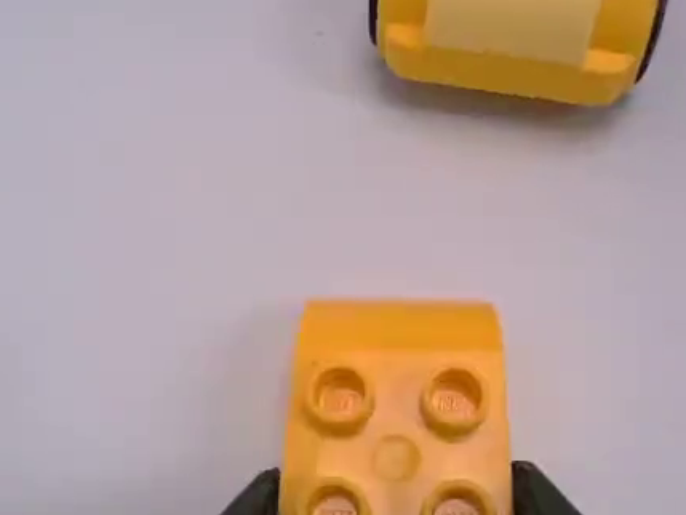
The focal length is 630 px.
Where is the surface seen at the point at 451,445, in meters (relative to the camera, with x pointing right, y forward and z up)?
(0.015, 0.085, -0.026)

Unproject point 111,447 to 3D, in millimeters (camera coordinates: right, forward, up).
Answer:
(-40, 111, -33)

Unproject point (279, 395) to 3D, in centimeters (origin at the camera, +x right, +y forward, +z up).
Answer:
(-1.1, 11.3, -2.5)

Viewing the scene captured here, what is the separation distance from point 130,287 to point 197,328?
1.7 centimetres

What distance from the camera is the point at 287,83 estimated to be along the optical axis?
153 mm

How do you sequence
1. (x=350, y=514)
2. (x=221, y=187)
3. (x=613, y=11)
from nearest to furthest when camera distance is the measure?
(x=350, y=514) → (x=613, y=11) → (x=221, y=187)

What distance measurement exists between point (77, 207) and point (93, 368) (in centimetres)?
3.8

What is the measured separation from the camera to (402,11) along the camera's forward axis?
12.9 centimetres

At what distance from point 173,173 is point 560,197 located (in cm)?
8.4

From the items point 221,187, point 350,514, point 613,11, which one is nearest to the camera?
point 350,514

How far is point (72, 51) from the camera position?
0.164 metres

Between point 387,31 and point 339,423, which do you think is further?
point 387,31

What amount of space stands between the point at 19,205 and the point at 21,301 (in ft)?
0.079

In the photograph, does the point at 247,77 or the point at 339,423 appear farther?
the point at 247,77

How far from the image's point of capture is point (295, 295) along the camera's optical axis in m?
0.123

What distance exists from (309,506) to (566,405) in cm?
5.1

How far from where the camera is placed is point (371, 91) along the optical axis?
14.9 cm

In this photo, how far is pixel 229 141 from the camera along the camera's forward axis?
0.145 metres

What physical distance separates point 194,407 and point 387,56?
0.081 metres

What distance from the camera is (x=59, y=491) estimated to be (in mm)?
108

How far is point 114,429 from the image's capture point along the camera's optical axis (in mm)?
113

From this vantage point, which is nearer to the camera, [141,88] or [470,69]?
[470,69]

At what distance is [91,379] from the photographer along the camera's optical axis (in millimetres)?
118
